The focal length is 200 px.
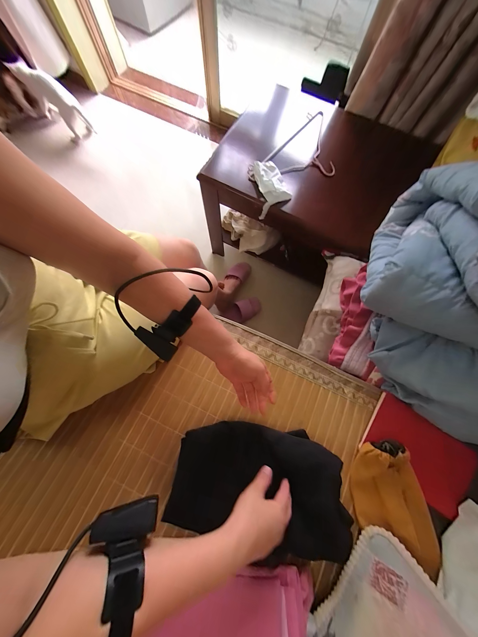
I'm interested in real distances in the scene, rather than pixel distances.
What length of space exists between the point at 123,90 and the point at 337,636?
2.15 metres

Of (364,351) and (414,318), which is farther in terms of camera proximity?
(364,351)

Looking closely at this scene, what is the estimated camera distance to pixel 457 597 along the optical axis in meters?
0.32

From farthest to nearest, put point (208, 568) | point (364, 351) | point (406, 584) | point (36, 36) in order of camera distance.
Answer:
point (36, 36) > point (364, 351) > point (406, 584) > point (208, 568)

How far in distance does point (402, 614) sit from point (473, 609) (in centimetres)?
13.8

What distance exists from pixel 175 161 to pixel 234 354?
158.0 cm

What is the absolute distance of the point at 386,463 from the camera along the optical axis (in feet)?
1.26

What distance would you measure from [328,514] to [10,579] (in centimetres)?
40.8

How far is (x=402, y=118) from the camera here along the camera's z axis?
695mm

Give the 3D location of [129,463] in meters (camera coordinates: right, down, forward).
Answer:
(-0.220, 0.290, 0.408)

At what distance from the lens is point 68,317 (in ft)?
1.03

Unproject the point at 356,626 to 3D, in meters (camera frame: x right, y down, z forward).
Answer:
(0.173, 0.455, 0.301)

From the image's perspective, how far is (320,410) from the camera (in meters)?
0.45

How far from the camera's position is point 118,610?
19.8 centimetres

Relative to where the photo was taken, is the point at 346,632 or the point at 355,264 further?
the point at 355,264

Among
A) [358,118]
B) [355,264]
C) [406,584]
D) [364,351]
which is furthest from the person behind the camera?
[358,118]

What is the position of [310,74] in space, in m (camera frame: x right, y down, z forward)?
(0.282, -0.968, 0.808)

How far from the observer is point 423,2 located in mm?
482

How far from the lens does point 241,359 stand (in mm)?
358

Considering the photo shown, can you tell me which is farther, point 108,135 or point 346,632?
point 108,135

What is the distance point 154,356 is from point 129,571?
32.3cm

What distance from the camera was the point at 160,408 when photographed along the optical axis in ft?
1.46

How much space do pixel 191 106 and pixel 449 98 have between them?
128.0cm
